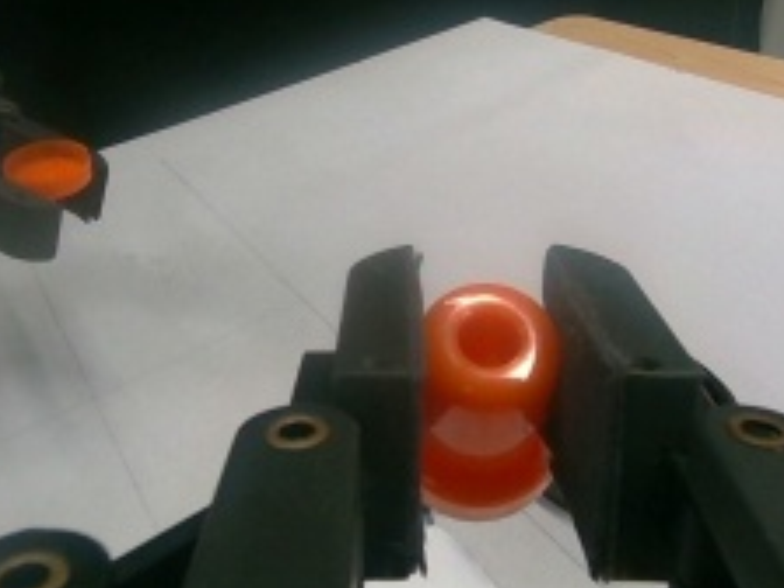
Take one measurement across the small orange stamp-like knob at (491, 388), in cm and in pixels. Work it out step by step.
Actual size ~ 2.9 cm
Opposite edges: (491, 285), (491, 516)
Apparent size = 516 - 285 = 231 px
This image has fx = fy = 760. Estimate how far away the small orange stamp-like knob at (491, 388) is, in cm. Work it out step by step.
Distance = focal length * actual size / apparent size = 760 * 2.9 / 231 = 9.5 cm
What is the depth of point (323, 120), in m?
0.488
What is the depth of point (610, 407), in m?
0.075
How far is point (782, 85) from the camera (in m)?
0.483
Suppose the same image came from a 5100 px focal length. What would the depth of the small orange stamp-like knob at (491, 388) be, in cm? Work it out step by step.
Distance = focal length * actual size / apparent size = 5100 * 2.9 / 231 = 64.0 cm
